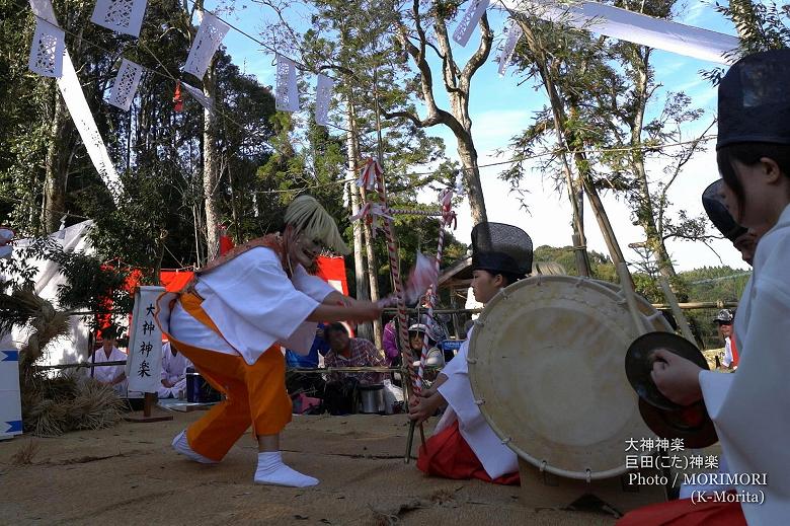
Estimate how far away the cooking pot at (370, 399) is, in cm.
704.3
